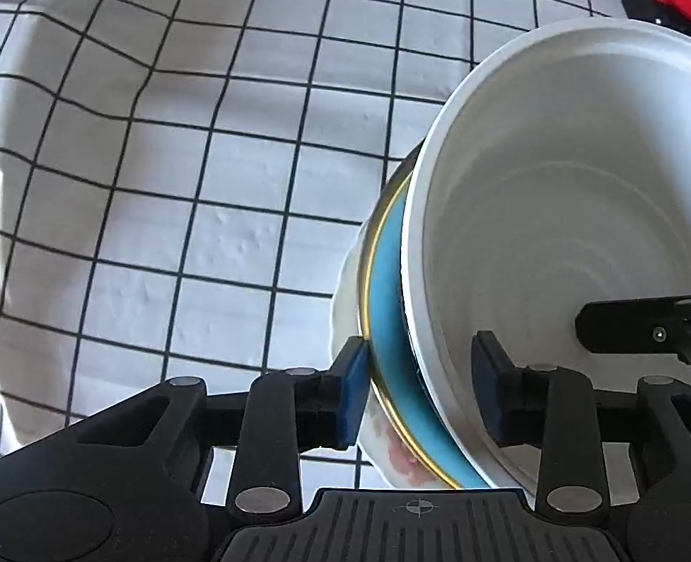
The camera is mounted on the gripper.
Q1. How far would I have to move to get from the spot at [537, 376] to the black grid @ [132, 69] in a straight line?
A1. 28.2 centimeters

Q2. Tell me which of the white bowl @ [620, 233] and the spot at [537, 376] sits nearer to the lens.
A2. The spot at [537, 376]

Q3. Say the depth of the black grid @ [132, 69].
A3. 27.8 centimeters

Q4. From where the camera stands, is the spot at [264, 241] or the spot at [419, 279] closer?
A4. The spot at [419, 279]

